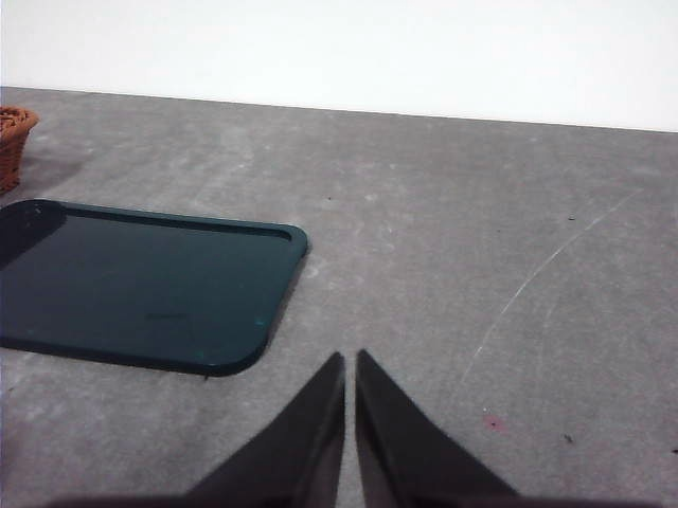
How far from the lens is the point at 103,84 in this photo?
0.74 meters

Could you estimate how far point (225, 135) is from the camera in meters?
0.60

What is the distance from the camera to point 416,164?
1.774ft

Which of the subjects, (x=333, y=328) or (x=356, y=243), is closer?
(x=333, y=328)

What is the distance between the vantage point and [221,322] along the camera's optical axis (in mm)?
305

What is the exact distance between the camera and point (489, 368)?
282 millimetres

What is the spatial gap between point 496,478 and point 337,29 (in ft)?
2.19

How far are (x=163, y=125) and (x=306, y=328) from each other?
0.44 metres

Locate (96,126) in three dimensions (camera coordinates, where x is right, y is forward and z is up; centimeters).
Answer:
(-32.1, 61.5, 16.2)

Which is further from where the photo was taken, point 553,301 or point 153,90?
point 153,90

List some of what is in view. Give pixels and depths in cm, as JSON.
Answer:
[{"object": "dark tray", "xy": [139, 287], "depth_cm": 33.4}]

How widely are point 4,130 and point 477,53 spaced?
544 mm

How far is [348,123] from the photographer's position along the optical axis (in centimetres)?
65.4

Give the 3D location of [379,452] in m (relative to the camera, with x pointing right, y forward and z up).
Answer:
(0.006, 0.082, -0.034)

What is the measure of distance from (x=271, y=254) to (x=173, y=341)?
0.11m

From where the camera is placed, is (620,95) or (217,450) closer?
(217,450)

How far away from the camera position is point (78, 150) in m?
0.55

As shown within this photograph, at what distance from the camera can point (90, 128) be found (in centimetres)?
60.7
